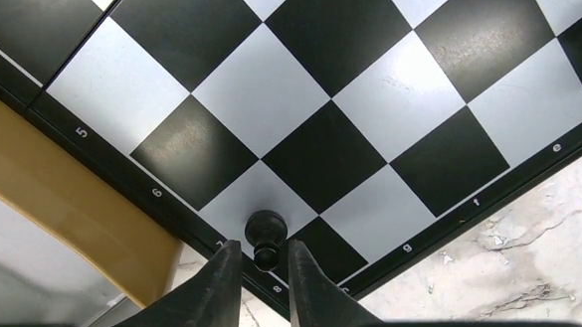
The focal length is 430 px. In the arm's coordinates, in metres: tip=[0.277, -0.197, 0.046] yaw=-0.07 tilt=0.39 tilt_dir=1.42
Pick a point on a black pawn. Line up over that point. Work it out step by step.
Black pawn: pixel (265, 230)
Where the gripper would land: (264, 249)
Error right in the picture ≈ 0.000 m
Error up in the picture ≈ 0.003 m
Picture right, in the arm's axes = (cos(yaw), sin(yaw)) = (cos(-0.07), sin(-0.07)) = (0.998, -0.070)
Picture up, in the arm's axes = (-sin(yaw), cos(yaw)) = (0.070, 0.998)
Move = error right * picture right + error up * picture up = 0.000 * (0.998, -0.070) + 0.003 * (0.070, 0.998) = (0.000, 0.003) m
Goal = tip + move = (0.277, -0.197) + (0.000, 0.003) = (0.277, -0.194) m
Length of the move = sqrt(0.000^2 + 0.003^2) = 0.003 m
Already lined up (within 0.02 m)? 0.003 < 0.02, so yes
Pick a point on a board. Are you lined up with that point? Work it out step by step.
Board: pixel (353, 90)
Where the gripper would land: (264, 249)
Error right in the picture ≈ 0.029 m
Error up in the picture ≈ 0.052 m
Picture right, in the arm's axes = (cos(yaw), sin(yaw)) = (cos(-0.07), sin(-0.07)) = (0.998, -0.070)
Picture up, in the arm's axes = (-sin(yaw), cos(yaw)) = (0.070, 0.998)
Move = error right * picture right + error up * picture up = 0.029 * (0.998, -0.070) + 0.052 * (0.070, 0.998) = (0.033, 0.050) m
Goal = tip + move = (0.277, -0.197) + (0.033, 0.050) = (0.310, -0.147) m
Length of the move = sqrt(0.033^2 + 0.050^2) = 0.060 m
Lined up (within 0.02 m)? 0.060 >= 0.02, so no
